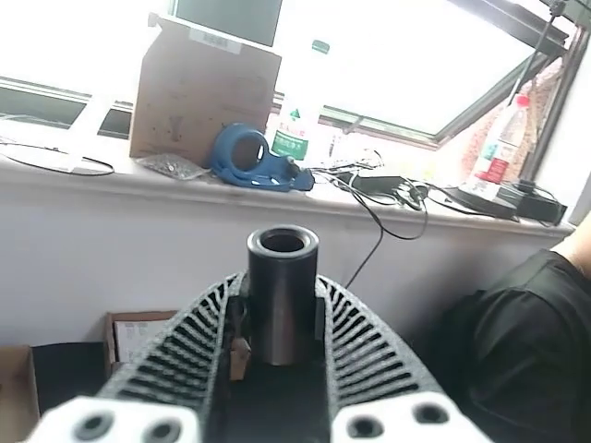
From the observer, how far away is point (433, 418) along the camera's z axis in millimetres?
78

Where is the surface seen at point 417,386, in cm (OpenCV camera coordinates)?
(2.6, 3.5, 8.6)

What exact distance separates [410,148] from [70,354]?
0.873 metres

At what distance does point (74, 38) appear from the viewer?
62.8cm

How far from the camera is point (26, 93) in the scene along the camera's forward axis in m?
0.570

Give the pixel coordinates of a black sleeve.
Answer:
(282, 254)

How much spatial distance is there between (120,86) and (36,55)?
124 millimetres

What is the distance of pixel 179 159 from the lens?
61.4cm

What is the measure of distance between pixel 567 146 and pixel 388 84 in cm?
52.9

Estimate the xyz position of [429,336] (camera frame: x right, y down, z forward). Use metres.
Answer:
(0.318, 0.279, 0.965)

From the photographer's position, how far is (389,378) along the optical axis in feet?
0.294

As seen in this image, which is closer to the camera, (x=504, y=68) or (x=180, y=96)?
(x=180, y=96)

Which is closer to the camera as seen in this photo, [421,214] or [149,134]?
[149,134]

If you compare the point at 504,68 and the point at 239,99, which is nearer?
the point at 239,99

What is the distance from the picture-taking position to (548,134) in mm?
1128

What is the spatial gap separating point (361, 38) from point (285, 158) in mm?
375

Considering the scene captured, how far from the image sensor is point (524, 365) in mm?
679

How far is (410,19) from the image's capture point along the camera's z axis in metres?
0.911
